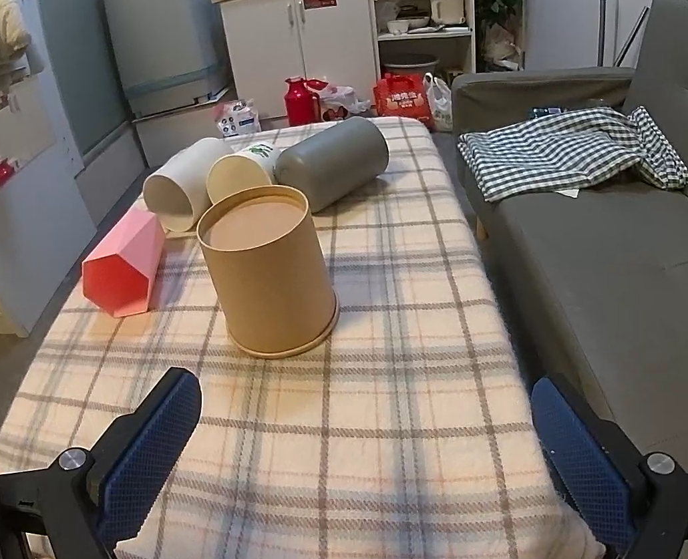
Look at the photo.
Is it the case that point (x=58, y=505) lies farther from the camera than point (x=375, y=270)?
no
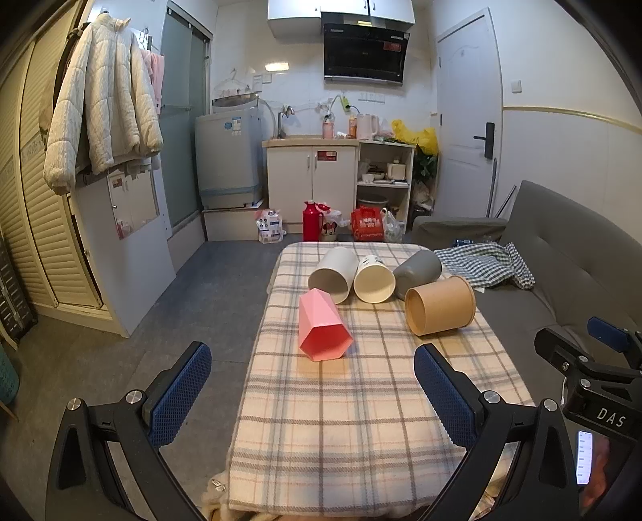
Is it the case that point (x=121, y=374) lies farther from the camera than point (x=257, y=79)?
no
